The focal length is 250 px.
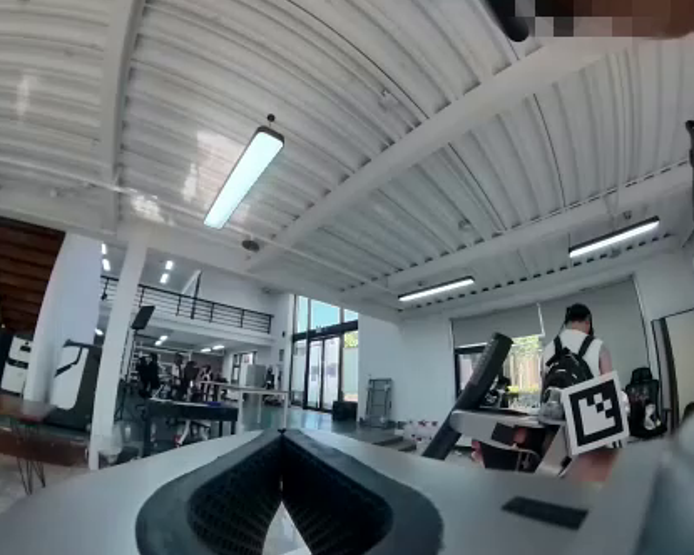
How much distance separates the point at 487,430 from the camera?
24.1 cm

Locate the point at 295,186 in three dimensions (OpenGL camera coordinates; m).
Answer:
(-0.453, 0.859, -2.282)

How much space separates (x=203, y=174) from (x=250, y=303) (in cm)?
405.1

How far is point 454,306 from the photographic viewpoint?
5333mm

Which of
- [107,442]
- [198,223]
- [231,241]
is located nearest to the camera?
[107,442]

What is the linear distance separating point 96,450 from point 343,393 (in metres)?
4.730

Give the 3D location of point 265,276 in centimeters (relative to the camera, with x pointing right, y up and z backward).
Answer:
(-121.2, 2.7, -363.8)

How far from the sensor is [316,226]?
2563mm

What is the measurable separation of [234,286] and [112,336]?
3.549 m

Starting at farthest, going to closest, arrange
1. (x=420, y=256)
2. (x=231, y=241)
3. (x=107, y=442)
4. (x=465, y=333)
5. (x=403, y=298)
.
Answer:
(x=465, y=333) → (x=403, y=298) → (x=420, y=256) → (x=231, y=241) → (x=107, y=442)

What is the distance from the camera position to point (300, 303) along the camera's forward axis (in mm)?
5957

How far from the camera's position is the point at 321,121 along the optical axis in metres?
1.703

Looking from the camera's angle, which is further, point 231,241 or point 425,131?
point 231,241

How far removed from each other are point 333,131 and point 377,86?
44.9cm

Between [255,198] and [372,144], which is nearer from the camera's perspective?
[372,144]

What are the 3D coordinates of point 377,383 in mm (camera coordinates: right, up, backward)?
(750, -2369, -5503)

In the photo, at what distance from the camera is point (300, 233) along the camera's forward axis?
8.745 feet

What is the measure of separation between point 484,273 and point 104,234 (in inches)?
219.20

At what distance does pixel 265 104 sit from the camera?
152.2 cm

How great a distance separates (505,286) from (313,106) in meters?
4.740

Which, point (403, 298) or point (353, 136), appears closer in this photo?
point (353, 136)

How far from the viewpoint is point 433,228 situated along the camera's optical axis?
3.035 meters

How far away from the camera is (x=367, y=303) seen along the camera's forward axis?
5156 millimetres
